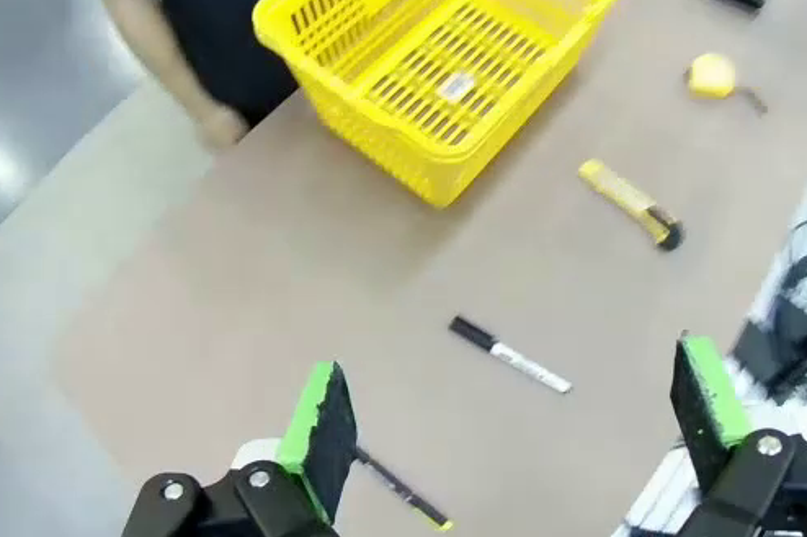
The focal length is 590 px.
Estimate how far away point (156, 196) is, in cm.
156.3
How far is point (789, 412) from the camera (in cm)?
70.3
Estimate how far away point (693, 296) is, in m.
0.625
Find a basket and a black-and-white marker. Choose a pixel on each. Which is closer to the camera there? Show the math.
Basket: at (428, 30), depth ≈ 75.3 cm
Black-and-white marker: at (479, 337), depth ≈ 58.3 cm
Comparison: 58.3 < 75.3
Answer: black-and-white marker
